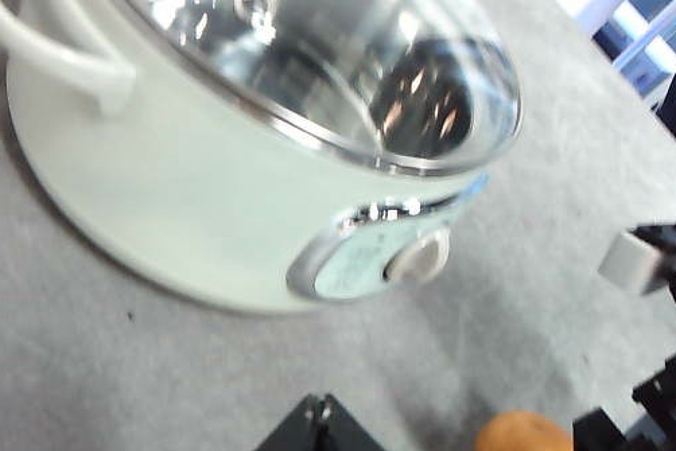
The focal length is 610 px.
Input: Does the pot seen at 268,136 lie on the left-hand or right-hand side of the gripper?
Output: left
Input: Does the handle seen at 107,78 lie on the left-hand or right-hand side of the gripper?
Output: left
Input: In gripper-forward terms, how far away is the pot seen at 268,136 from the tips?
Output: around 119 millimeters
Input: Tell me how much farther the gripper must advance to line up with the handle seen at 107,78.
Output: around 125 millimeters
